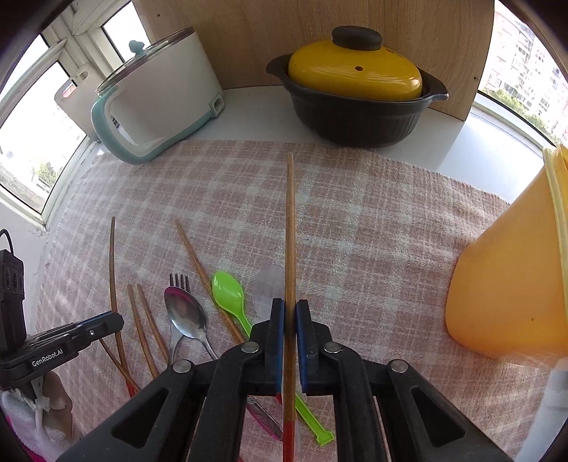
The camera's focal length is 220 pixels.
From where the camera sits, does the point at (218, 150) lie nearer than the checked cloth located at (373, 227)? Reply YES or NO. NO
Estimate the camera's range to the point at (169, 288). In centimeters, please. Approx. 17.1 cm
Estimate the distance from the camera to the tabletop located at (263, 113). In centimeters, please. Approx. 26.2 cm
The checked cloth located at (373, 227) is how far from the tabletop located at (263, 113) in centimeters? Approx. 21.6 cm
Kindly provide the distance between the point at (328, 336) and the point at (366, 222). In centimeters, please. Approx. 12.0 cm
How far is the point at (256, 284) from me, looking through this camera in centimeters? Approx. 17.8 cm
